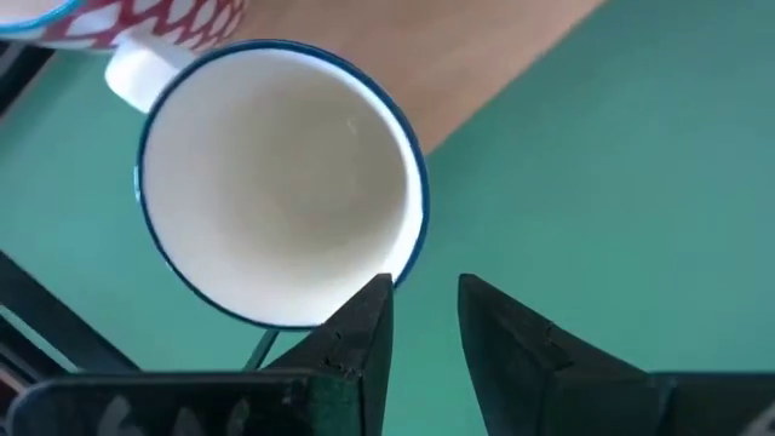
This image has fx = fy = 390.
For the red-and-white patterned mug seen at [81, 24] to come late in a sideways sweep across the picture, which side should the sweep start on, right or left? right
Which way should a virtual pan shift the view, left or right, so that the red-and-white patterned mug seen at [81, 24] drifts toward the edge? right
